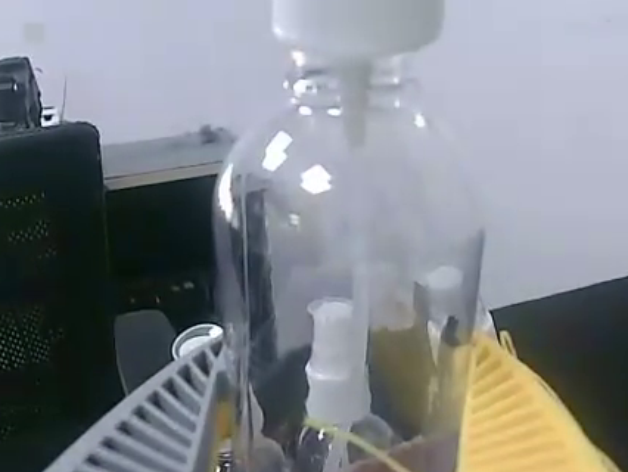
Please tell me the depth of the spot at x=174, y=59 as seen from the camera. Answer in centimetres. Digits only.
155.4
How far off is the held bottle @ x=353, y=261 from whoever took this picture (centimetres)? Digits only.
10.0
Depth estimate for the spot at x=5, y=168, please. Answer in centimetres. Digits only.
42.8
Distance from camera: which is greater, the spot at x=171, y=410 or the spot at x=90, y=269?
spot at x=90, y=269
